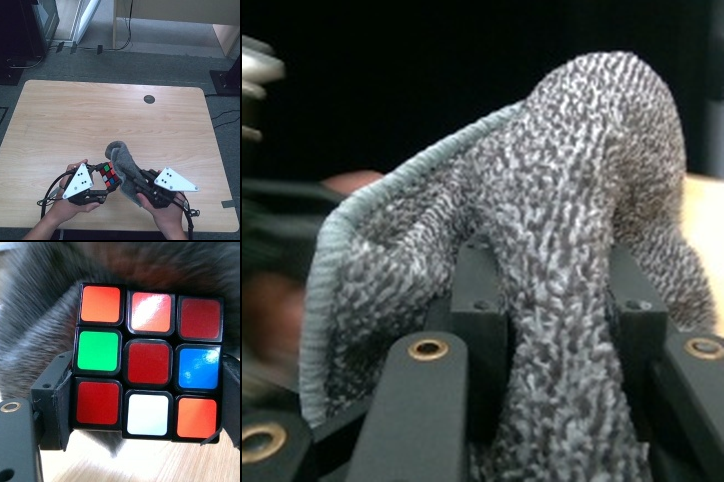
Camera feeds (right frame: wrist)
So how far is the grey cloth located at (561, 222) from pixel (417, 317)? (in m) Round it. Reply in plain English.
The actual distance between the grey cloth located at (561, 222) and pixel (417, 317) is close to 0.03 m.
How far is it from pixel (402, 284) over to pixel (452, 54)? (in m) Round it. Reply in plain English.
distance from pixel (402, 284) to pixel (452, 54) is roughly 1.20 m
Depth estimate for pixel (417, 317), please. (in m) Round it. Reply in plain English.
The estimated depth of pixel (417, 317) from the camera is 0.09 m.
